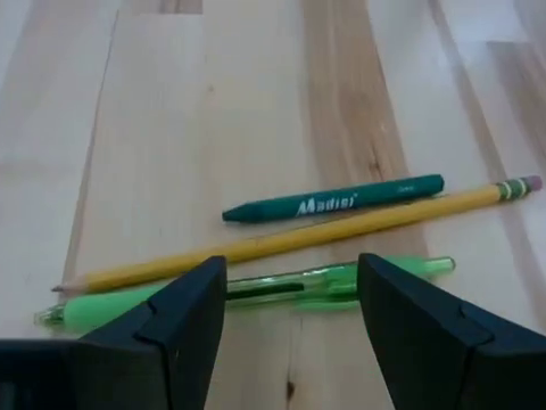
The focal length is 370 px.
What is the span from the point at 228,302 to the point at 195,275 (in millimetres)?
41

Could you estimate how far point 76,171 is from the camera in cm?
14.6

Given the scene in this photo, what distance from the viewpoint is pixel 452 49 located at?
199 millimetres

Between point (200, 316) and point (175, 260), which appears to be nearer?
point (200, 316)

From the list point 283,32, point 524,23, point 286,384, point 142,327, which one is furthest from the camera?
point 524,23

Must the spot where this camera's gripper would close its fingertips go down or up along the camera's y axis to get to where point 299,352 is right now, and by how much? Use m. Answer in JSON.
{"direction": "down", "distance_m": 0.029}

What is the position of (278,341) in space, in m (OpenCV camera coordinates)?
(0.002, 0.045, 0.123)

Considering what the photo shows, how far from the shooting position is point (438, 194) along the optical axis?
154 millimetres

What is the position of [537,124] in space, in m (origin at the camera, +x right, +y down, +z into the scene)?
(0.126, -0.038, 0.179)

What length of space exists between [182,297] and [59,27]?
176mm

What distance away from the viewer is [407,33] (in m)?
0.202

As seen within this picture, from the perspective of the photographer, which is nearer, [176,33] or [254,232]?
[254,232]

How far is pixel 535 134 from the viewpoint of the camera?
0.175 metres

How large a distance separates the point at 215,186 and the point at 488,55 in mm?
164

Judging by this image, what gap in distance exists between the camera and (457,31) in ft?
0.676

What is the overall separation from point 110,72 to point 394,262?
0.495 ft

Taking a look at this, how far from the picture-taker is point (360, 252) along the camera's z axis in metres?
0.140

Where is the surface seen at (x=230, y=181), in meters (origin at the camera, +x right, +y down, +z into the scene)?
(-0.017, -0.009, 0.149)

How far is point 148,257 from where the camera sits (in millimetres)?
132

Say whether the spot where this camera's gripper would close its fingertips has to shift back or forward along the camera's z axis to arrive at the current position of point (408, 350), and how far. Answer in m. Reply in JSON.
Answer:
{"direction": "back", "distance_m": 0.032}

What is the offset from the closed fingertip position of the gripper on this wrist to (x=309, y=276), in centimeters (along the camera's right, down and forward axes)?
(0.7, 0.5, 2.1)

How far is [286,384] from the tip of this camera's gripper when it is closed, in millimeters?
38

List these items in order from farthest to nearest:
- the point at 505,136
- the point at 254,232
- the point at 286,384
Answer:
the point at 505,136 > the point at 254,232 > the point at 286,384

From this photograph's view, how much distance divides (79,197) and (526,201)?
183 mm

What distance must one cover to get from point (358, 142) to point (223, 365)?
106 millimetres

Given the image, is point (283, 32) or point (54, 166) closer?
point (54, 166)

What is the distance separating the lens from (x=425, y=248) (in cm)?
14.3
